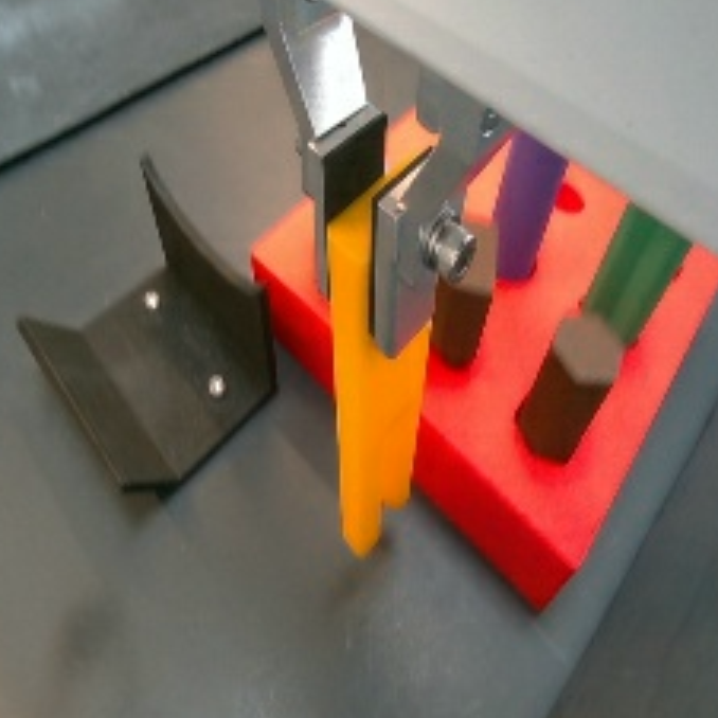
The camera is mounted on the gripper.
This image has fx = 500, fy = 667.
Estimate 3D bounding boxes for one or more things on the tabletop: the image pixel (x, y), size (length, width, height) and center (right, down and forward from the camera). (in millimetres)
- black plastic holder: [179, 363]; [117, 104, 63]; [-129, -1, 299] mm

